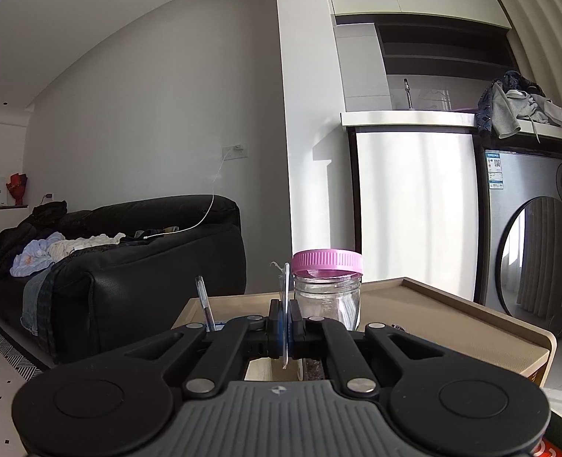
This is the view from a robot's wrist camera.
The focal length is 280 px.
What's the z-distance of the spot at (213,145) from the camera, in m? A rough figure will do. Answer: I'd estimate 1.75 meters.
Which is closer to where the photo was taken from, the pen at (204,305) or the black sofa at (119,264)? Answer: The pen is the nearer one.
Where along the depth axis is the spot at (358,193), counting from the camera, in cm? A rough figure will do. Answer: 96 centimeters, roughly.
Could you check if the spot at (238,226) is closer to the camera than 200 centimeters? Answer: yes
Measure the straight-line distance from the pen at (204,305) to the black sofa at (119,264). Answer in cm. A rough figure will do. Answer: About 59 centimeters.
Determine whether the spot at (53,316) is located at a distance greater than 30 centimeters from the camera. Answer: yes
